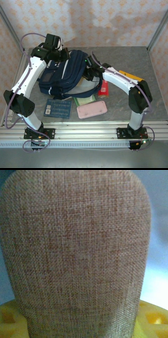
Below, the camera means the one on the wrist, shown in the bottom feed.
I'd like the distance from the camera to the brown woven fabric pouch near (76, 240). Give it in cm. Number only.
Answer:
5.1
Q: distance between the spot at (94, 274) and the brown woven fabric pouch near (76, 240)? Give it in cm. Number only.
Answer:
1.6
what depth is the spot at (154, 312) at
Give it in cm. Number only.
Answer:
6.8
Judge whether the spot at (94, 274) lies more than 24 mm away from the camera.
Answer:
yes
